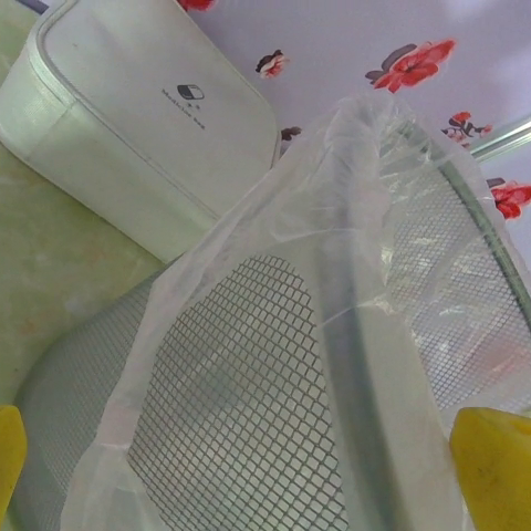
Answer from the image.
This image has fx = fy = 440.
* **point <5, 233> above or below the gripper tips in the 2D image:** above
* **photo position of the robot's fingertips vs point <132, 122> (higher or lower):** lower
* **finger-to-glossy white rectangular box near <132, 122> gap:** 0.306 meters
